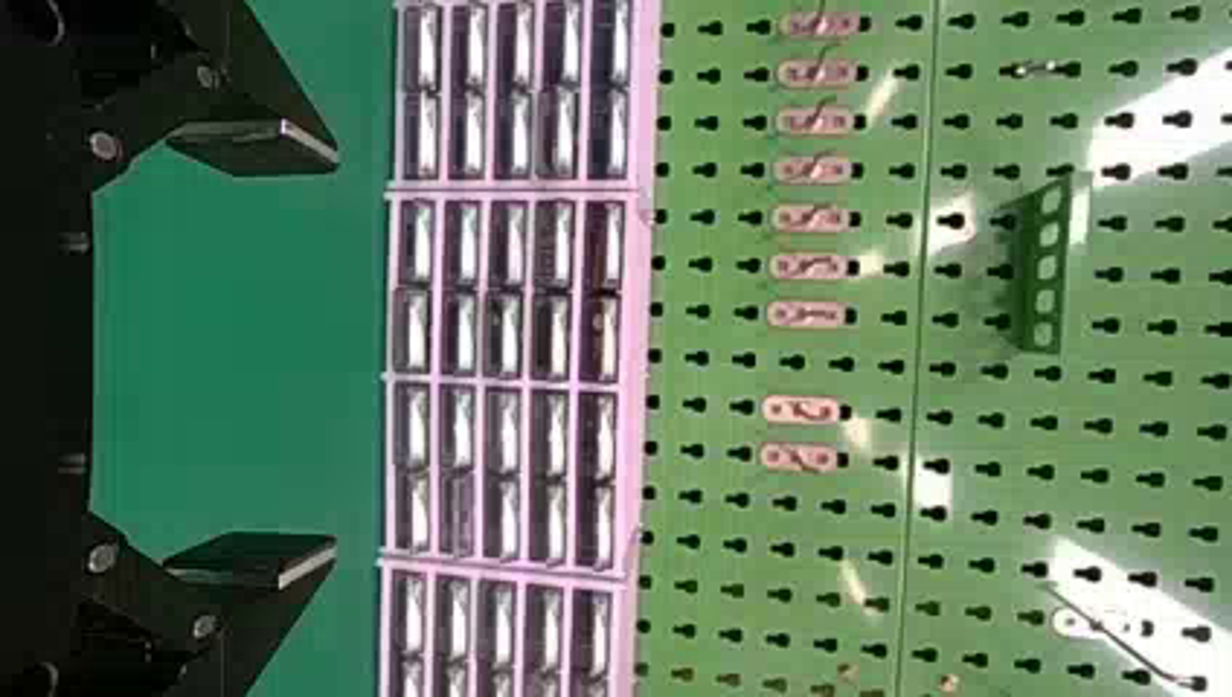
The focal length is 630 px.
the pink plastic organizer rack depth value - 53.6 centimetres
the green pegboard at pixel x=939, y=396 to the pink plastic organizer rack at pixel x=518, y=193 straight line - 45.9 centimetres
